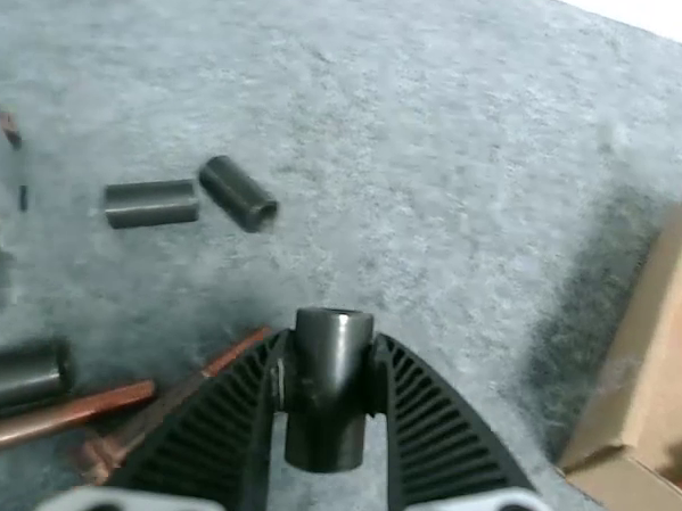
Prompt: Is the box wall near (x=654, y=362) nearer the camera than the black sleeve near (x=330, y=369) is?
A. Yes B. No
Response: B

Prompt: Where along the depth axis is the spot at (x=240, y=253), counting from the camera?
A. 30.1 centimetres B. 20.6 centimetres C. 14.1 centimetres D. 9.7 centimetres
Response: B

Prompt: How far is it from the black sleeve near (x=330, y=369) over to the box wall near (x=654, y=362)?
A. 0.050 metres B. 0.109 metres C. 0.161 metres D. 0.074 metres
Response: B

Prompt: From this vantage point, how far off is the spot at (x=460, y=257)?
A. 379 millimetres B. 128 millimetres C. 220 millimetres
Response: C

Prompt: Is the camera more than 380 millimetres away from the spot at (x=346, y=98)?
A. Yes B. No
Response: B

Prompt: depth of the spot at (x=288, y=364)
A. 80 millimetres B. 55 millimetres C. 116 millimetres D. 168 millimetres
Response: C

